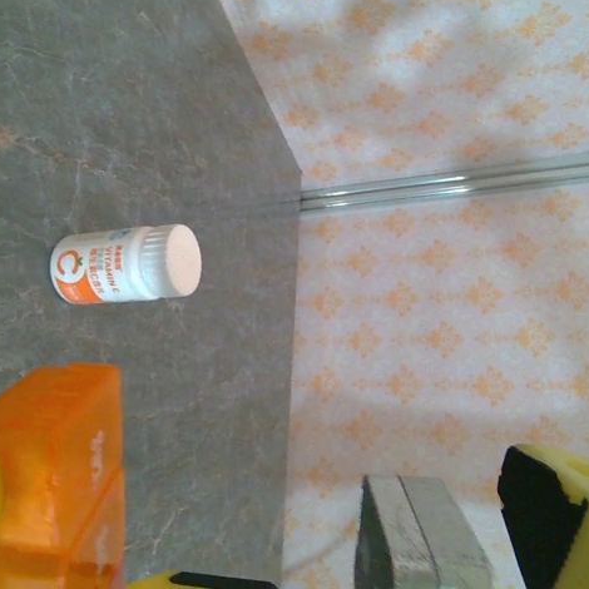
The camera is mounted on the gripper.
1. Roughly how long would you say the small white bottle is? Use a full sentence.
The true length of the small white bottle, not its pixel size, is 0.09 m.
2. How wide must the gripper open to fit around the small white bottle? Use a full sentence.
Side to side, the width of the small white bottle is about 0.04 m.
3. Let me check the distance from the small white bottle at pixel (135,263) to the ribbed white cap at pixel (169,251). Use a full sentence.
The vector from the small white bottle at pixel (135,263) to the ribbed white cap at pixel (169,251) has a length of 0.02 m.
